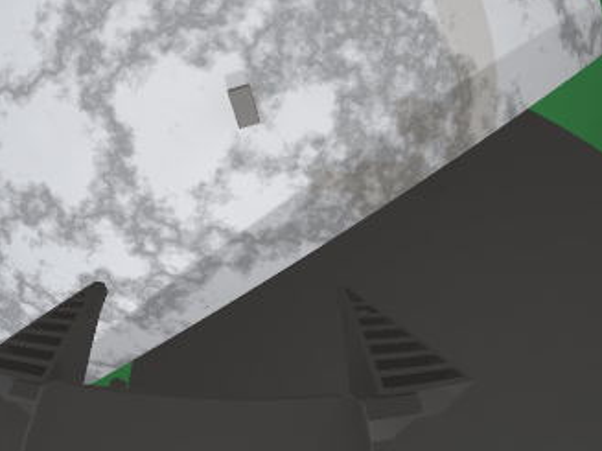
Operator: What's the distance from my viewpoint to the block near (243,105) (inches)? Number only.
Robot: 13.1
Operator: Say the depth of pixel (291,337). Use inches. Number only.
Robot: 30.0
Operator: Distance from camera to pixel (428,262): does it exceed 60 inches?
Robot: no
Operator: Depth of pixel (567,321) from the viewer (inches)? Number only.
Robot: 16.4
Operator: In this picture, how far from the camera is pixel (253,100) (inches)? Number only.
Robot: 13.0
